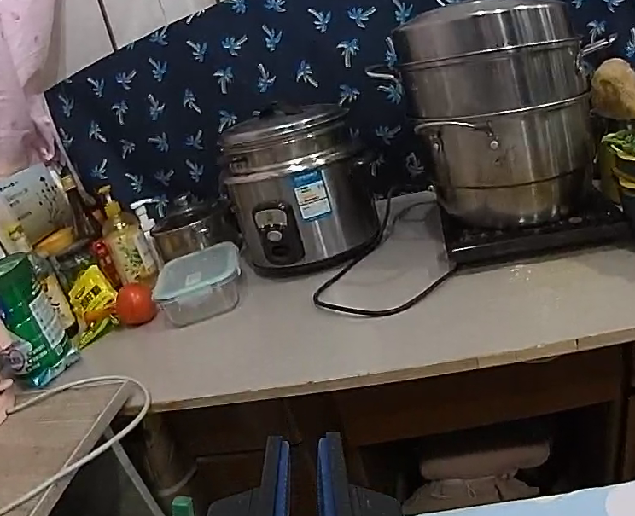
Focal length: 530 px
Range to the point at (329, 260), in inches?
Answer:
It's about 35.0 in away.
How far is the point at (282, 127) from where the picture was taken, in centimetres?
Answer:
The point at (282, 127) sits about 83.2 cm away.
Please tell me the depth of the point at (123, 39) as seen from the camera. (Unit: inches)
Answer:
The camera is 45.9 in from the point at (123, 39).
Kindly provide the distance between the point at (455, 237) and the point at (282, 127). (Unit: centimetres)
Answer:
Somewhere around 31.9 cm.
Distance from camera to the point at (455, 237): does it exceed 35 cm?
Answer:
yes
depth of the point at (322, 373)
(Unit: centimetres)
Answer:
Approximately 61.1 cm.
